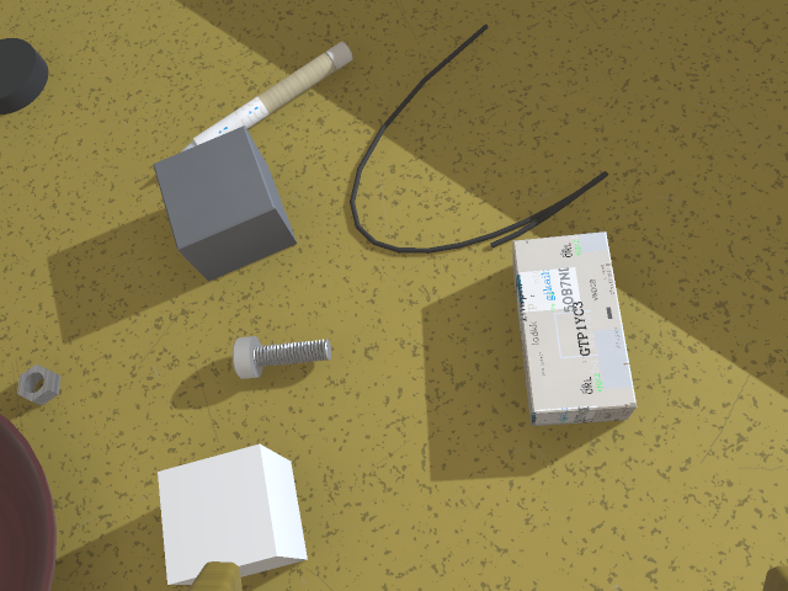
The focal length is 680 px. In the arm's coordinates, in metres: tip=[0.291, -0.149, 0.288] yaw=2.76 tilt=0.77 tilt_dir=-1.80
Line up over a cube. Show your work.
Cube: pixel (230, 514)
Where the gripper would land, going straight down: (504, 584)
Gap right in the image ≈ -0.120 m
Gap up in the image ≈ 0.028 m
Image right, in the arm's axes = (cos(yaw), sin(yaw)) = (cos(2.76), sin(2.76)) = (-0.928, 0.372)
Image up, in the arm's axes = (-sin(yaw), cos(yaw)) = (-0.372, -0.928)
Move = gap right × image right + gap up × image up = -0.120 × (-0.928, 0.372) + 0.028 × (-0.372, -0.928) = (0.101, -0.071) m
Goal = tip + move = (0.291, -0.149) + (0.101, -0.071) = (0.392, -0.220) m
Distance to move = √(0.101² + (-0.071)²) = 0.123 m
Lined up before the move (within 0.02 m)? 0.123 ≥ 0.02, so no
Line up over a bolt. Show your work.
Bolt: pixel (275, 355)
Where the gripper would land, going straight down: (504, 584)
Gap right in the image ≈ -0.118 m
Gap up in the image ≈ 0.113 m
Image right, in the arm's axes = (cos(yaw), sin(yaw)) = (cos(2.76), sin(2.76)) = (-0.928, 0.372)
Image up, in the arm's axes = (-sin(yaw), cos(yaw)) = (-0.372, -0.928)
Move = gap right × image right + gap up × image up = -0.118 × (-0.928, 0.372) + 0.113 × (-0.372, -0.928) = (0.067, -0.149) m
Goal = tip + move = (0.291, -0.149) + (0.067, -0.149) = (0.358, -0.298) m
Distance to move = √(0.067² + (-0.149)²) = 0.163 m
Lined up before the move (within 0.02 m)? 0.163 ≥ 0.02, so no
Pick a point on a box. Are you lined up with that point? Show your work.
Box: pixel (571, 330)
Where the gripper would land, going straight down: (504, 584)
Gap right in the image ≈ 0.038 m
Gap up in the image ≈ 0.115 m
Image right, in the arm's axes = (cos(yaw), sin(yaw)) = (cos(2.76), sin(2.76)) = (-0.928, 0.372)
Image up, in the arm's axes = (-sin(yaw), cos(yaw)) = (-0.372, -0.928)
Move = gap right × image right + gap up × image up = 0.038 × (-0.928, 0.372) + 0.115 × (-0.372, -0.928) = (-0.078, -0.093) m
Goal = tip + move = (0.291, -0.149) + (-0.078, -0.093) = (0.213, -0.242) m
Distance to move = √((-0.078)² + (-0.093)²) = 0.121 m
Lined up (within 0.02 m)? 0.121 ≥ 0.02, so no
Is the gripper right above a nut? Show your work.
Nut: pixel (32, 381)
Where the gripper would land, going straight down: (504, 584)
Gap right in the image ≈ -0.267 m
Gap up in the image ≈ 0.107 m
Image right, in the arm's axes = (cos(yaw), sin(yaw)) = (cos(2.76), sin(2.76)) = (-0.928, 0.372)
Image up, in the arm's axes = (-sin(yaw), cos(yaw)) = (-0.372, -0.928)
Move = gap right × image right + gap up × image up = -0.267 × (-0.928, 0.372) + 0.107 × (-0.372, -0.928) = (0.208, -0.199) m
Goal = tip + move = (0.291, -0.149) + (0.208, -0.199) = (0.499, -0.348) m
Distance to move = √(0.208² + (-0.199)²) = 0.288 m
Lined up (within 0.02 m)? 0.288 ≥ 0.02, so no
